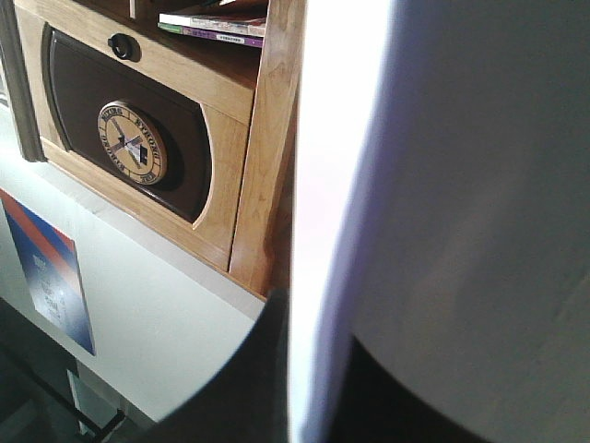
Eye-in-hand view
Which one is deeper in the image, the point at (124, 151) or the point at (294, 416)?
The point at (124, 151).
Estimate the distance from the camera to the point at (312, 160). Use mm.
75 mm.
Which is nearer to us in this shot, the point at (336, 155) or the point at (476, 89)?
The point at (336, 155).
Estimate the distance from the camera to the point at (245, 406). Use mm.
66 mm.
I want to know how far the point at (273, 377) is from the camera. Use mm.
76 mm.
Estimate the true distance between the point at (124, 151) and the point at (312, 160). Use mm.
798 mm.
